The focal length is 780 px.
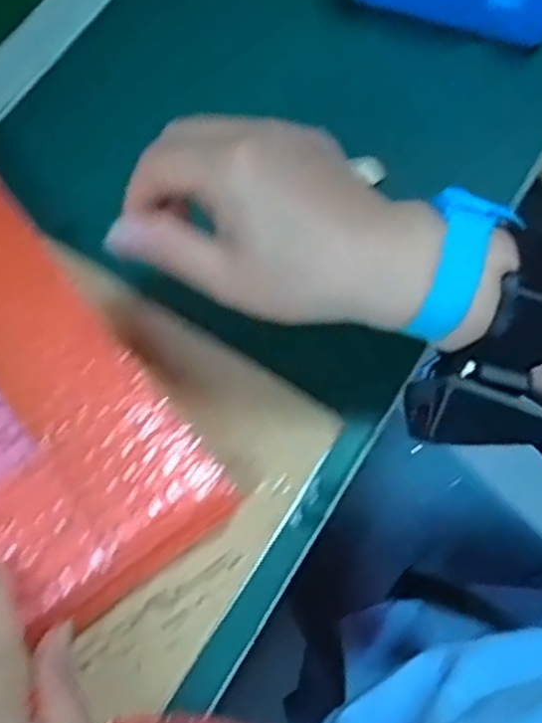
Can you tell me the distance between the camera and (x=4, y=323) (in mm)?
399

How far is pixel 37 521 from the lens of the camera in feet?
1.171

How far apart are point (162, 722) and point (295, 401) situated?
0.539 feet

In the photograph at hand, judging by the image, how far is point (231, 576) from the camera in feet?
1.240

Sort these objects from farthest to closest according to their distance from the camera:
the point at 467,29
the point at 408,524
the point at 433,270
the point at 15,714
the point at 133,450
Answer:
the point at 408,524 > the point at 467,29 > the point at 133,450 > the point at 433,270 > the point at 15,714

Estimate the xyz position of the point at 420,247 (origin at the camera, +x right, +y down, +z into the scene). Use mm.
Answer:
(63, -48, 329)

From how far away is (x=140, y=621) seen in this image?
36.9cm

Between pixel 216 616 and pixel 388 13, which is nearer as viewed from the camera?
pixel 216 616

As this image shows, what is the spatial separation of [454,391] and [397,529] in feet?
0.945

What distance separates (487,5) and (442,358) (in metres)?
0.246

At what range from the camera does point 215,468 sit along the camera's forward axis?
36.7 cm

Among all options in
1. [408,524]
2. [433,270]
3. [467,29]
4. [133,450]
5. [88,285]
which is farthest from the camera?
[408,524]

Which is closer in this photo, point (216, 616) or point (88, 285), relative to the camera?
point (216, 616)

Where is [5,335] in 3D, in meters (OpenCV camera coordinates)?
(-0.135, -0.013, 0.396)

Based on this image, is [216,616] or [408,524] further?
[408,524]

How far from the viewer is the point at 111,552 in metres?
0.350

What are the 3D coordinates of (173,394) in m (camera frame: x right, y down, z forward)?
(-0.050, 0.017, 0.402)

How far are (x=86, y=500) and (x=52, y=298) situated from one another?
110 millimetres

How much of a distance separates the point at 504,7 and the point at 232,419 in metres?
0.302

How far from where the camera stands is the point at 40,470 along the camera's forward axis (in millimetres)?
367

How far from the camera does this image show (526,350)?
1.137 feet

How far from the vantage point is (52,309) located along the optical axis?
402 mm

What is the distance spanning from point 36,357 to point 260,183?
0.152 metres
